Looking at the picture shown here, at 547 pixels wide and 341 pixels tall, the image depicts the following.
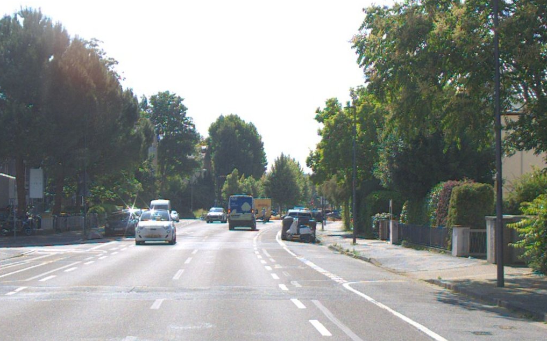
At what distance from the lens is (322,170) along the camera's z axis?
57.5 meters

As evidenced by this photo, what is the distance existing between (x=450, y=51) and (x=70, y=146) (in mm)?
34184

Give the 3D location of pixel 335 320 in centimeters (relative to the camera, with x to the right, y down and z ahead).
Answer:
(84, 196, 1181)

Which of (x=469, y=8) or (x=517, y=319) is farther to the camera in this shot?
(x=469, y=8)

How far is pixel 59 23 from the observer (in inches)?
1996

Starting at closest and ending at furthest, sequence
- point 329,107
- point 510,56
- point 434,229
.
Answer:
point 510,56
point 434,229
point 329,107

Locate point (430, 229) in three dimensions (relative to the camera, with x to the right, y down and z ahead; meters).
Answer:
(5.91, 2.13, 32.98)

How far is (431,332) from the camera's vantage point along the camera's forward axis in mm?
10935

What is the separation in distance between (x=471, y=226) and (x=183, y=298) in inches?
659

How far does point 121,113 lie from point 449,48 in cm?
3703

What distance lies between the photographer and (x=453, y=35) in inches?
685

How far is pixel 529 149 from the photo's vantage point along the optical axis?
17.6 metres

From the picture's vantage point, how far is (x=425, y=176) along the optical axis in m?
37.0

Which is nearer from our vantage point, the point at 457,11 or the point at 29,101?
the point at 457,11

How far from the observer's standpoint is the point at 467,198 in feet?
93.9

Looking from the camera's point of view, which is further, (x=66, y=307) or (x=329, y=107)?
(x=329, y=107)

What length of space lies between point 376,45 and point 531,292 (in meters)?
6.14

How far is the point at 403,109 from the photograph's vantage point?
19.8m

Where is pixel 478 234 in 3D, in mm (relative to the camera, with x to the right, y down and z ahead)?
(6706, 2020, 28738)

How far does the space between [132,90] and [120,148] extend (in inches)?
207

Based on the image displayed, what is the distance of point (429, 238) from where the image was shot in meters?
32.9

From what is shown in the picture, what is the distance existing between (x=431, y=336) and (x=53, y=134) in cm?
3896

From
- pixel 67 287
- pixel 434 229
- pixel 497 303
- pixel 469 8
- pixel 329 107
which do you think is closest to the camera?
pixel 497 303
